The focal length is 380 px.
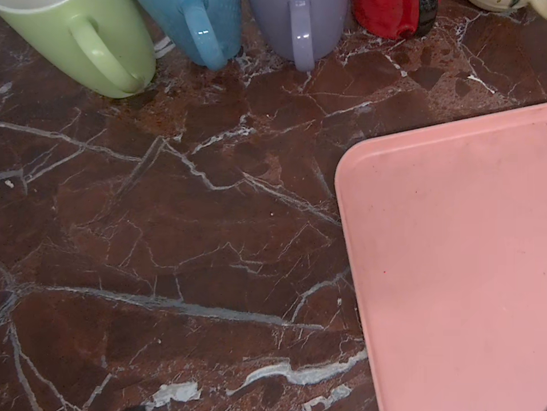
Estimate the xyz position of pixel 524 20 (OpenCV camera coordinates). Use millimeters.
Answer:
(239, -166, 329)

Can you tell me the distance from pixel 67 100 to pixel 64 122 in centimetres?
2.0

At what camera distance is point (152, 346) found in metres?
0.296

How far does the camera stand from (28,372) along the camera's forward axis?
12.11 inches

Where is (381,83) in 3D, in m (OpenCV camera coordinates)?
(0.098, -0.102, 0.333)

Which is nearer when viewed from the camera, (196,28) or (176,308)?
(196,28)

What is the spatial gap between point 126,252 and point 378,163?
8.19 inches

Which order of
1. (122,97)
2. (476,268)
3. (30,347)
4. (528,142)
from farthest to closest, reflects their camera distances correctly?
(122,97), (30,347), (528,142), (476,268)

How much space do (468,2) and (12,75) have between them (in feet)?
1.401

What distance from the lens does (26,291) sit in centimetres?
32.8

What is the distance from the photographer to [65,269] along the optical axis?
1.078 feet

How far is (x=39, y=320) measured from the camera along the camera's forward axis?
318mm

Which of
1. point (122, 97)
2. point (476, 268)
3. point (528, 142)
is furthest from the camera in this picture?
point (122, 97)

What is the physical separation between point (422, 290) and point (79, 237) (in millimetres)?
267

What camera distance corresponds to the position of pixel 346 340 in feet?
0.887

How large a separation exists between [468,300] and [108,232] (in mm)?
280

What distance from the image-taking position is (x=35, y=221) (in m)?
0.347

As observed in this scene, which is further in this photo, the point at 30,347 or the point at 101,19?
the point at 30,347

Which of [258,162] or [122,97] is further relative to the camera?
[122,97]

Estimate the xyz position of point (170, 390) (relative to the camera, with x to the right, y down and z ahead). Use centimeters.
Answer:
(-6.8, 12.0, 28.4)

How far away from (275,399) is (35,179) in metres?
0.257

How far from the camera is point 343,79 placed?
0.341m

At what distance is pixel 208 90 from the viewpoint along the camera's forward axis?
0.361 metres
